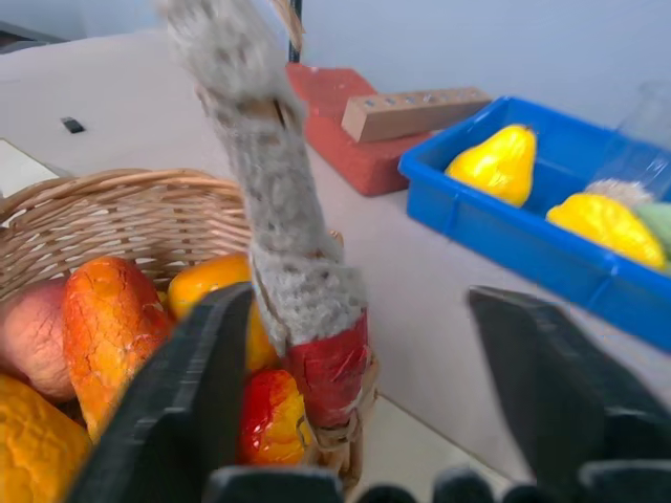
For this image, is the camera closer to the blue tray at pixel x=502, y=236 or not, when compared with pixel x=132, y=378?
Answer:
Nope.
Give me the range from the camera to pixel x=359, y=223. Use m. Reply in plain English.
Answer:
In camera coordinates, pixel x=359, y=223 has a depth of 0.374 m.
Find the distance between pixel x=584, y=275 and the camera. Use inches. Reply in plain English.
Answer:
Along the camera's viewing axis, pixel x=584, y=275 is 12.0 in out.
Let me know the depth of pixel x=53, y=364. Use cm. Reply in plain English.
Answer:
The distance from the camera to pixel x=53, y=364 is 18.2 cm.
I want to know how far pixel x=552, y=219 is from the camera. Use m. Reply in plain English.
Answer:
Pixel x=552, y=219 has a depth from the camera of 0.357 m.
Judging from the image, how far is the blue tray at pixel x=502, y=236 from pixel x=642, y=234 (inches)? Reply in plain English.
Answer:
Taking depth into account, the blue tray at pixel x=502, y=236 and pixel x=642, y=234 are 4.0 in apart.
